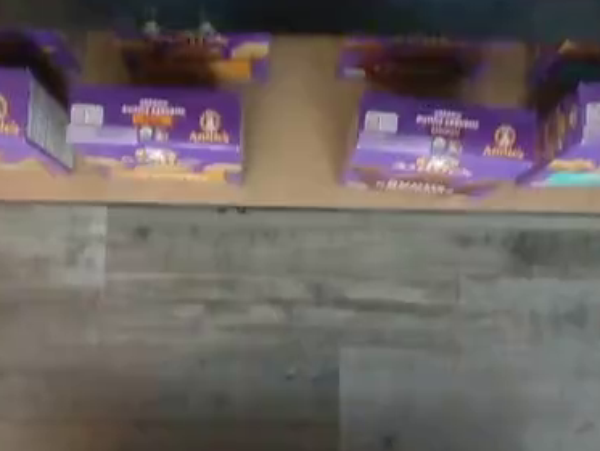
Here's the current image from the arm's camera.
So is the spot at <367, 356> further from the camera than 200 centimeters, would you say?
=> No
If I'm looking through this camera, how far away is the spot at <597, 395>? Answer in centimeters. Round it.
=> Somewhere near 102 centimeters.
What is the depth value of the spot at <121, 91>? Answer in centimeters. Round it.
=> It's 76 centimeters away.
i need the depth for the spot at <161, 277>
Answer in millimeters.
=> 1014 millimeters or so.
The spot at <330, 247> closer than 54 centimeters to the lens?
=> No
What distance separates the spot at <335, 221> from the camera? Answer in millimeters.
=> Roughly 1026 millimeters from the viewpoint.
